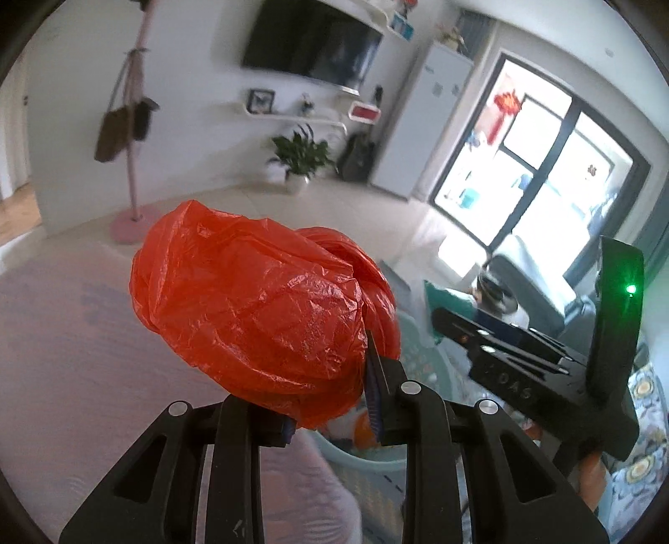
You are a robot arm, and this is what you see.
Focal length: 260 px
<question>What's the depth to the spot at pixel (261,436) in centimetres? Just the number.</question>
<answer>6.3</answer>
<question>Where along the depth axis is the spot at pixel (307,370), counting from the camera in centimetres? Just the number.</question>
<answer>7.5</answer>
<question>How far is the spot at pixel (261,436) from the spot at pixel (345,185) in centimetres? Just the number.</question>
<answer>241.3</answer>
